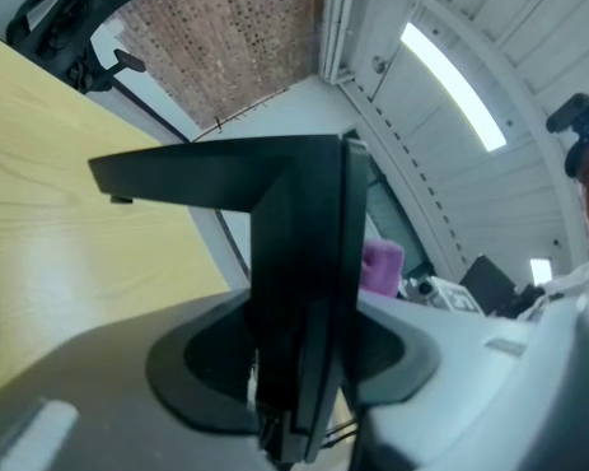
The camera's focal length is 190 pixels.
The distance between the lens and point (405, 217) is 106in.
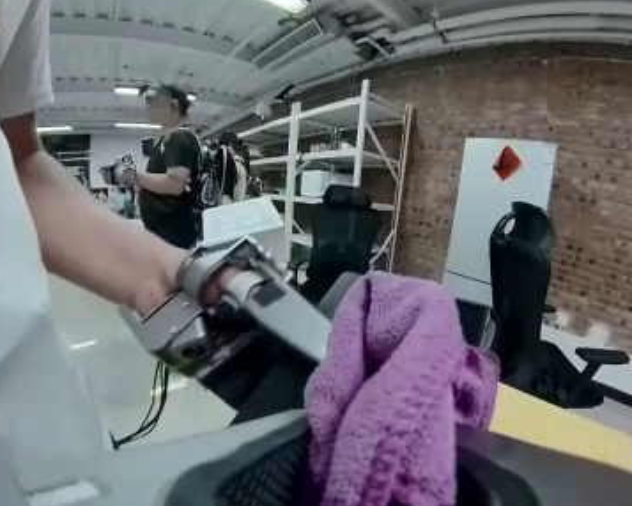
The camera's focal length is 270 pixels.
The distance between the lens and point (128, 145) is 180in.
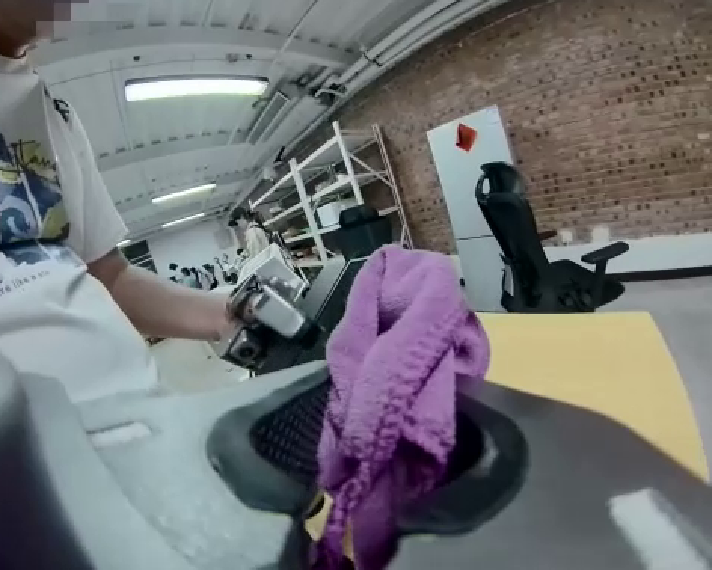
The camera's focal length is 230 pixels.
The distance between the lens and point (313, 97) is 77in.
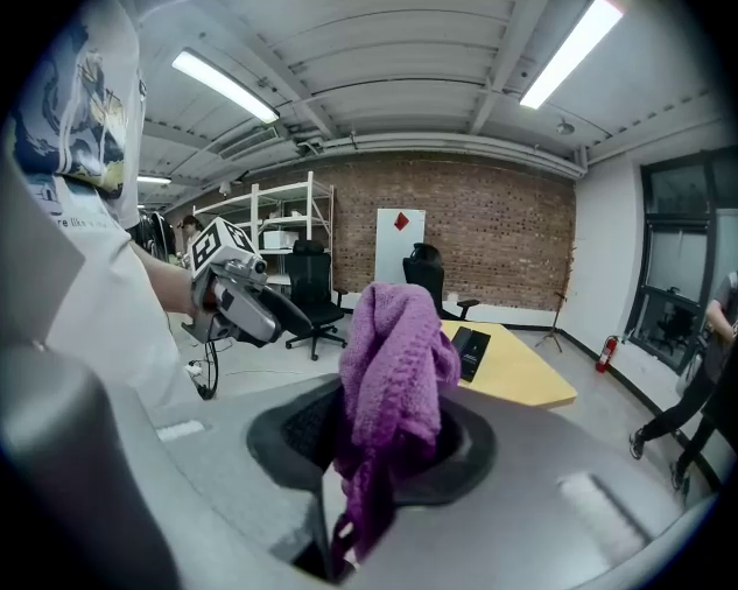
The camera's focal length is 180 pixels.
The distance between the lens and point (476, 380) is 17in.
